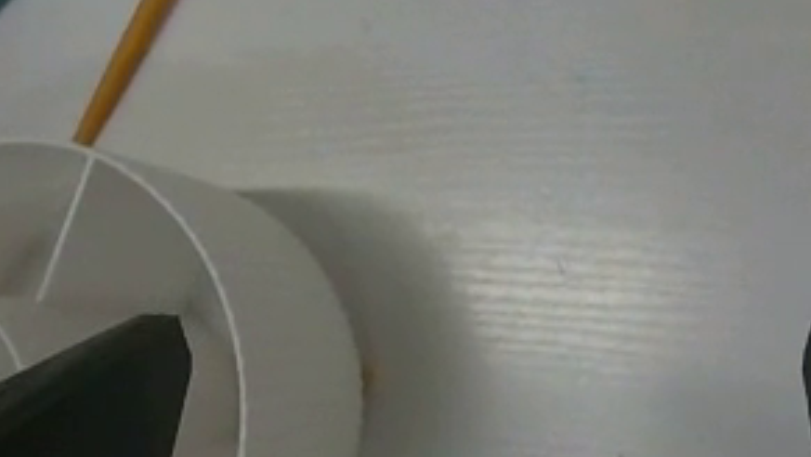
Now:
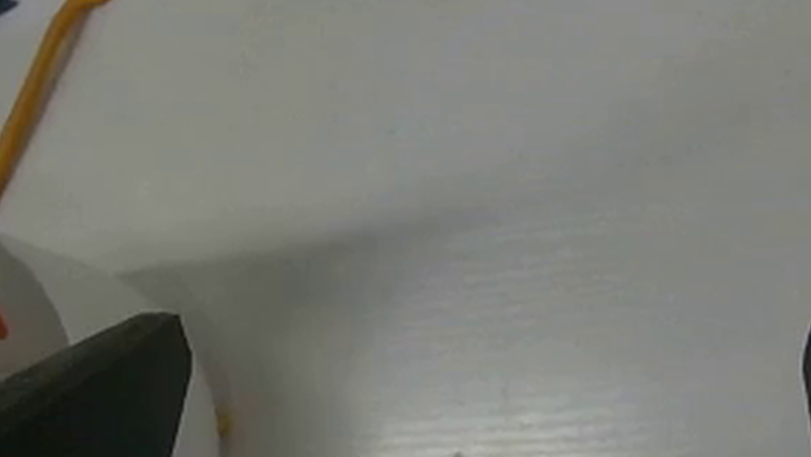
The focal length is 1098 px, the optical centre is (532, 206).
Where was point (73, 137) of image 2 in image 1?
[217, 22]
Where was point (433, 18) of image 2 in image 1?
out of view
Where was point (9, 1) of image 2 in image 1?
out of view
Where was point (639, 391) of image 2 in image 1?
out of view
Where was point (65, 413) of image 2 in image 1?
on the gripper
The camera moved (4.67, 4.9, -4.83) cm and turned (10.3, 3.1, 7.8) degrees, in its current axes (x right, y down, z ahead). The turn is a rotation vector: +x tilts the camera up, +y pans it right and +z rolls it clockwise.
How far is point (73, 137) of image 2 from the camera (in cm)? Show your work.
In image 1: (217, 22)
Lens distortion: small
Without the rotation = (217, 22) rotated by (-10.3, -3.1, -7.8) degrees = (146, 268)
Parallax in y = 268 − 137 = 131 px
Pixels from centre = 268 − 206 = 62 px
Depth = (focal length × move down − pixels from centre × move ahead) / parallax = (1098 × 4.9 − 62 × (-4.83)) / 131 = (5380.2 − (-299.46)) / 131 = 5679.66 / 131 = 43.4 cm
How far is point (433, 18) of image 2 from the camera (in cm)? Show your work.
In image 1: out of view, so can't triangulate
Estimated depth ≈ 40.8 cm
